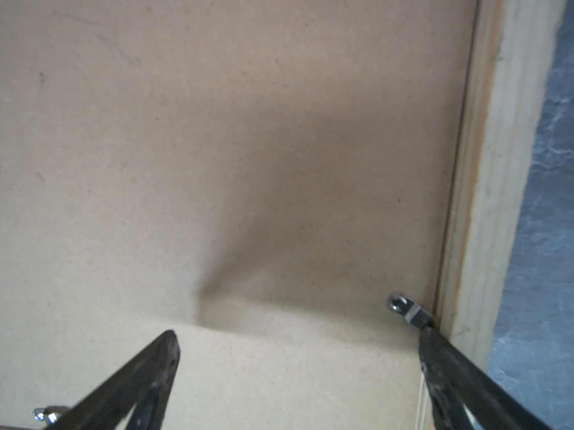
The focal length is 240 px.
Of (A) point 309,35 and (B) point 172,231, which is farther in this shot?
(B) point 172,231

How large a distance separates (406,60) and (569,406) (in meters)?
0.159

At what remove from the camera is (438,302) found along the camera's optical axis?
0.100 meters

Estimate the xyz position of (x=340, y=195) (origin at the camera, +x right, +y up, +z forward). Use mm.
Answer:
(22, 8, 97)

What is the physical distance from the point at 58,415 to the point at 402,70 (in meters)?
0.241

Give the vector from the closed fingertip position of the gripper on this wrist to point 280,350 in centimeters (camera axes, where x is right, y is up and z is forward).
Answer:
(-0.7, -1.5, 2.5)

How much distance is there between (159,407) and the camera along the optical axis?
3.60 inches

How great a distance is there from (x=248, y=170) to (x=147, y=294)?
0.255 ft

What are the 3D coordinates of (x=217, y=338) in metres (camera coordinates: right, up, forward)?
(-0.034, -0.057, 0.125)

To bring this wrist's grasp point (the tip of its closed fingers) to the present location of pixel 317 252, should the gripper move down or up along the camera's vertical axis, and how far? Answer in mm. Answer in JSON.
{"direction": "up", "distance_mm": 32}

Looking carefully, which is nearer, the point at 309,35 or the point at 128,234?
the point at 309,35

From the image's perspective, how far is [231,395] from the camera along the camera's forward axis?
0.134m

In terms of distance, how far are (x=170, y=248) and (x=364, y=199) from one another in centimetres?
8.8

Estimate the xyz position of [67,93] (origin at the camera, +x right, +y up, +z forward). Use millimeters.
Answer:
(-88, 46, 101)

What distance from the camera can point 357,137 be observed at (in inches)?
3.52

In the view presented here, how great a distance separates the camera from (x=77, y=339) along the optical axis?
0.136 metres

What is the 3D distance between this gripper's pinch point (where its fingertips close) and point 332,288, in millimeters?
27

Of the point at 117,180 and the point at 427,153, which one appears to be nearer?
the point at 427,153

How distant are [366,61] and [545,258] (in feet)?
0.325

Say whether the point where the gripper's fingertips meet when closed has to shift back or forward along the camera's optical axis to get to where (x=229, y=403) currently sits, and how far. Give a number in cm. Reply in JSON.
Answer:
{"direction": "forward", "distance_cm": 3.9}

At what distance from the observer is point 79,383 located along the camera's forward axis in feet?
0.474

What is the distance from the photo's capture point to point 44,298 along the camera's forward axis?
132 mm

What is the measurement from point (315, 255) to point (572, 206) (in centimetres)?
9.7

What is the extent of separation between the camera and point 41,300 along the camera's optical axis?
0.435 feet

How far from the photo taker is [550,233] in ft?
0.287
